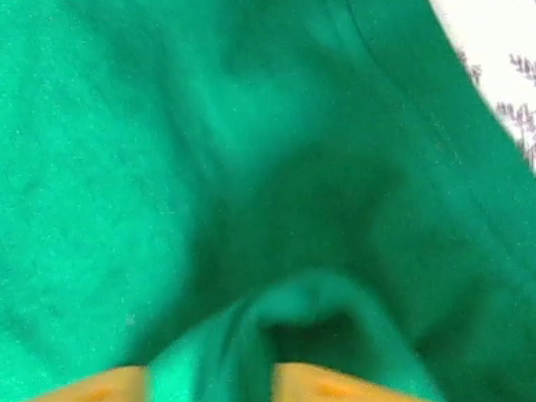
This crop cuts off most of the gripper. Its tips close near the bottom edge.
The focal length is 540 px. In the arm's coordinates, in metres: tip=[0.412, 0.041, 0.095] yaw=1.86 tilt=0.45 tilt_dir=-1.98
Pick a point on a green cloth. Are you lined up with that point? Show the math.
Green cloth: pixel (106, 110)
Where the gripper would land: (299, 262)
Error right in the picture ≈ -0.064 m
Error up in the picture ≈ 0.047 m
Picture right, in the arm's axes = (cos(yaw), sin(yaw)) = (cos(1.86), sin(1.86)) = (-0.285, 0.958)
Picture up, in the arm's axes = (-sin(yaw), cos(yaw)) = (-0.958, -0.285)
Move = error right × picture right + error up × picture up = -0.064 × (-0.285, 0.958) + 0.047 × (-0.958, -0.285) = (-0.027, -0.075) m
New position = tip + move = (0.412, 0.041) + (-0.027, -0.075) = (0.385, -0.034) m
Length of the move = √((-0.027)² + (-0.075)²) = 0.080 m
Lined up (within 0.02 m)? 0.080 ≥ 0.02, so no
